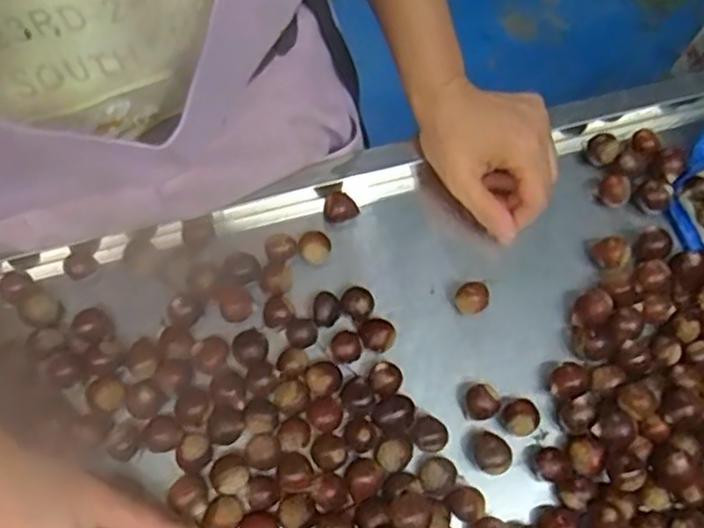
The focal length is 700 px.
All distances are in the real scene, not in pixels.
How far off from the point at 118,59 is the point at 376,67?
0.268 metres

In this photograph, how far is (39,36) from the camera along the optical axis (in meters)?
0.245

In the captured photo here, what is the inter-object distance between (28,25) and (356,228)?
0.281m

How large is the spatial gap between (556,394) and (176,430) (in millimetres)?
240

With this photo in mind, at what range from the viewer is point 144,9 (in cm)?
25.0

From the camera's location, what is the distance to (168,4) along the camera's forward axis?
254 millimetres

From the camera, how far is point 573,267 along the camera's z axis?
1.624 ft

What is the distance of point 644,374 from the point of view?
0.446 meters

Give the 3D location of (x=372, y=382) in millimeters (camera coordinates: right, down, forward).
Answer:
(13, 75, 437)

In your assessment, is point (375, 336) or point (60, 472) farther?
point (375, 336)

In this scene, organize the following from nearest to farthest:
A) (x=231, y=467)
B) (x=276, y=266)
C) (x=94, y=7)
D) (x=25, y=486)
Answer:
(x=94, y=7)
(x=25, y=486)
(x=231, y=467)
(x=276, y=266)

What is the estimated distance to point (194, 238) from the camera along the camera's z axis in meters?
0.480

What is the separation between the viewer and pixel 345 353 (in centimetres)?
44.8

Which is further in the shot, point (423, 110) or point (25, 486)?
point (423, 110)

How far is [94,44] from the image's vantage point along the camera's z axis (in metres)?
0.251

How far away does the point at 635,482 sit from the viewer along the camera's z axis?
15.96 inches

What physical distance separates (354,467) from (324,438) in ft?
0.081

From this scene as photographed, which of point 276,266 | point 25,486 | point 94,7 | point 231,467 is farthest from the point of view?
point 276,266

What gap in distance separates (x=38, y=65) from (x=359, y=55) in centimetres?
28.3

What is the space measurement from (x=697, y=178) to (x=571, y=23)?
1.142 m

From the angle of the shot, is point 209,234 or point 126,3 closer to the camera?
point 126,3

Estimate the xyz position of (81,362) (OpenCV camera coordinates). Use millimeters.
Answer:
(-170, 62, 437)

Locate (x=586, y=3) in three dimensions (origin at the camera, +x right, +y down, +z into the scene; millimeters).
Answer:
(512, -567, 1516)
